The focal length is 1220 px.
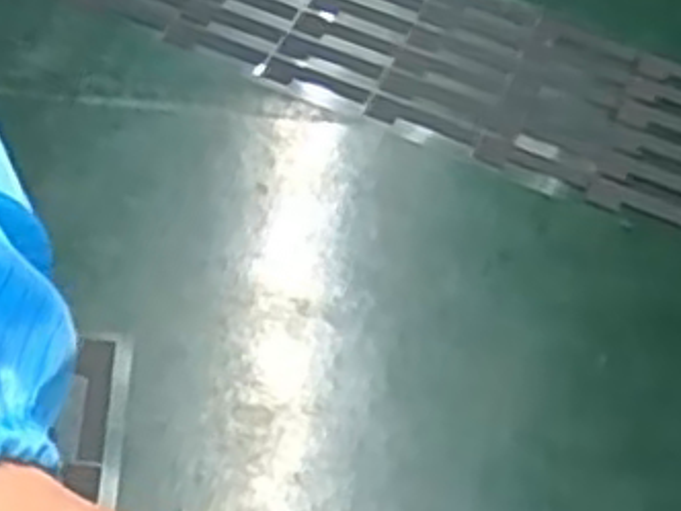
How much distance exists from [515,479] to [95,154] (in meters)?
0.158

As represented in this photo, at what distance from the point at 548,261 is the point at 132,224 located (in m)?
0.124

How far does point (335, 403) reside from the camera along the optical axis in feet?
1.089

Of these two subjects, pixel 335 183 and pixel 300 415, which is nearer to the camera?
pixel 300 415

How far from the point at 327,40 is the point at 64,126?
0.093 m

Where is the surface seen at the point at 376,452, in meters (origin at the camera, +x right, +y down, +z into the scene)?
(0.009, 0.051, 0.325)

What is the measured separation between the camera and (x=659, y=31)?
43.2 cm

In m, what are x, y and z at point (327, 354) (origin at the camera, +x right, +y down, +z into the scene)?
(-0.004, 0.027, 0.340)

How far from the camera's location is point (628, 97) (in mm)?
409

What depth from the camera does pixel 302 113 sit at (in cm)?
38.9

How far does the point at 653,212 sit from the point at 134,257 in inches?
6.28

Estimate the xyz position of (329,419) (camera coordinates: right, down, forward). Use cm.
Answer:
(-0.3, 4.3, 32.9)

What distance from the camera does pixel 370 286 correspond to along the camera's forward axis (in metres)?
0.353

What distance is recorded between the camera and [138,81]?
390 millimetres

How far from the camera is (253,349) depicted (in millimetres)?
337

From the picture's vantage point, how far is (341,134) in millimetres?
385

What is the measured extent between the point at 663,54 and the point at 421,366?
15.8 centimetres

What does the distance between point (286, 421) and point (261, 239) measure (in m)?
0.060

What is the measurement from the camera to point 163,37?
0.402 meters
